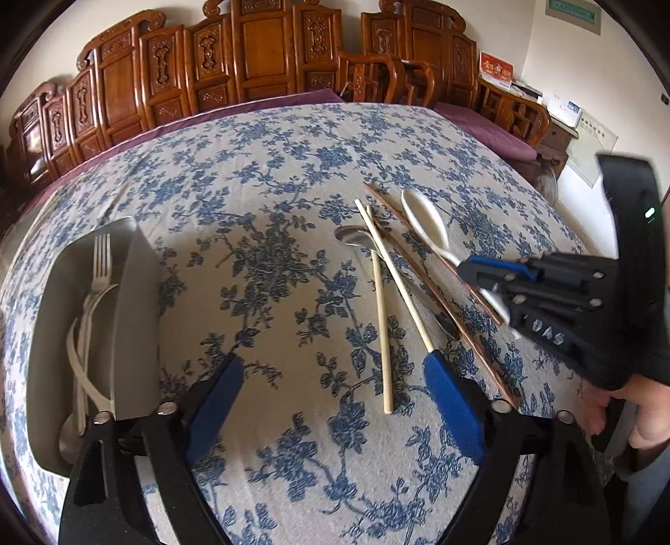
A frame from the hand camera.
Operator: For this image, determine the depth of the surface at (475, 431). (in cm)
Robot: 6.1 centimetres
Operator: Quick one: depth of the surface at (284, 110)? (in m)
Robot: 0.453 metres
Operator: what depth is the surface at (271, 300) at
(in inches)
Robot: 7.4 inches
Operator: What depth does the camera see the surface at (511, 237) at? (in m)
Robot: 0.250 metres
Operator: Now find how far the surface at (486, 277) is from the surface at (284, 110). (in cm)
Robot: 51.9 centimetres
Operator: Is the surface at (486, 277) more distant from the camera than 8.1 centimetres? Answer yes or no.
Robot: Yes
